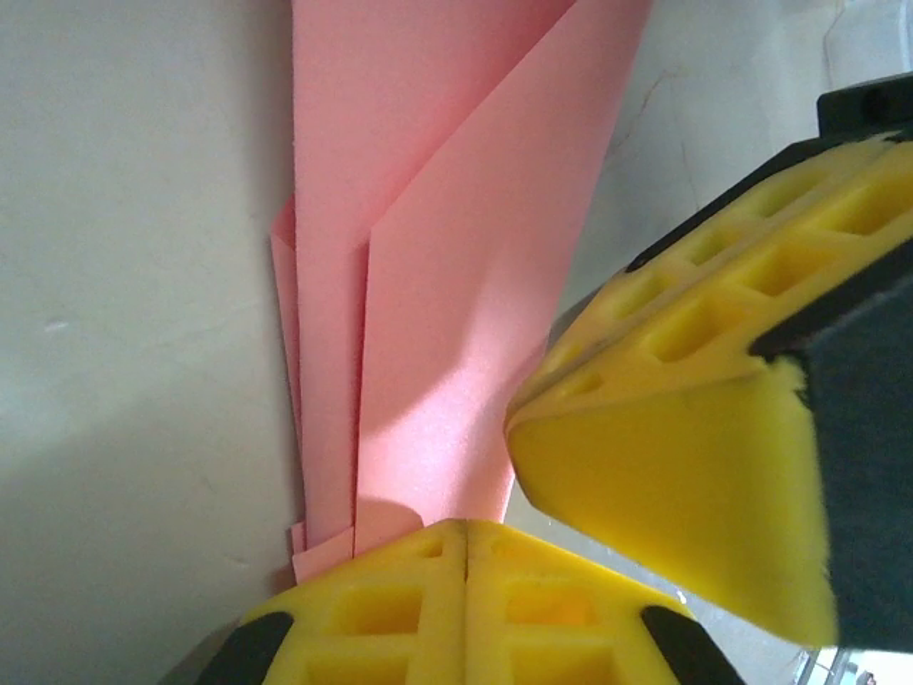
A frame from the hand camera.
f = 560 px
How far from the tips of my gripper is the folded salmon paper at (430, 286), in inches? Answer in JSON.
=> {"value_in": 1.7}
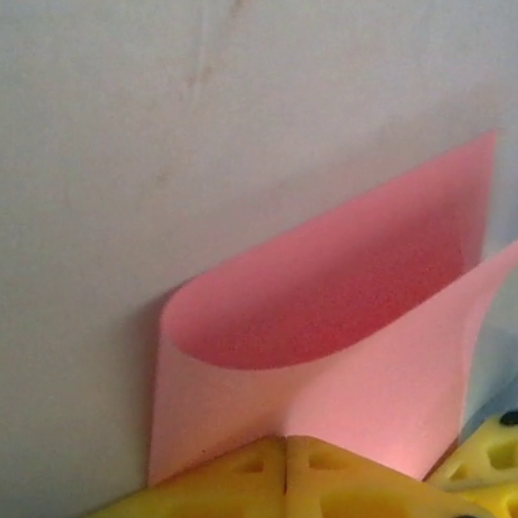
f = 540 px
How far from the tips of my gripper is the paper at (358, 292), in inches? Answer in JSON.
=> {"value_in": 1.3}
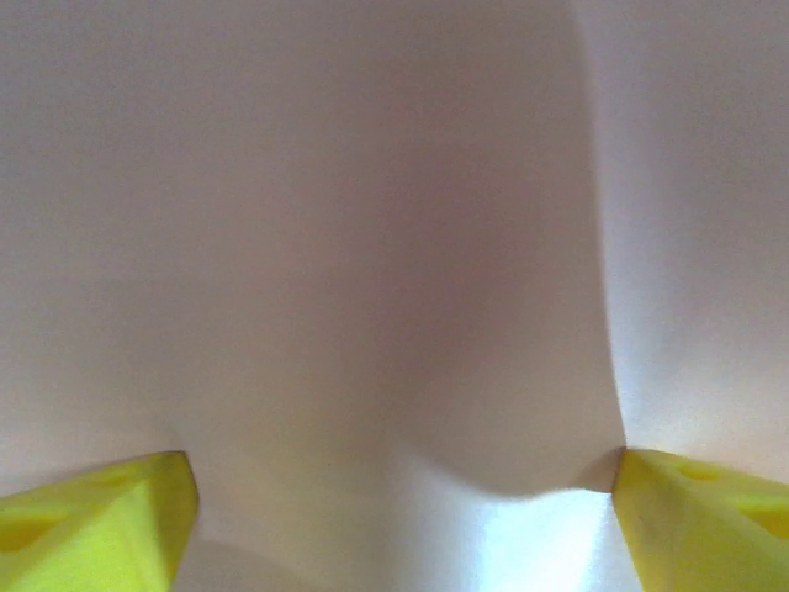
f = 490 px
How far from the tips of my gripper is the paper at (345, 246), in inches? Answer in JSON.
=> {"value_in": 1.8}
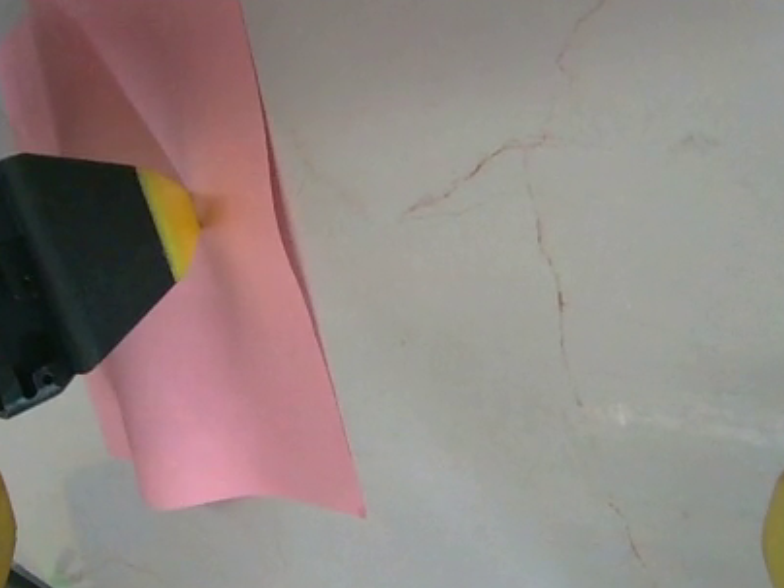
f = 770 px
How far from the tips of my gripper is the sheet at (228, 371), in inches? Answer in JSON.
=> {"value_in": 7.1}
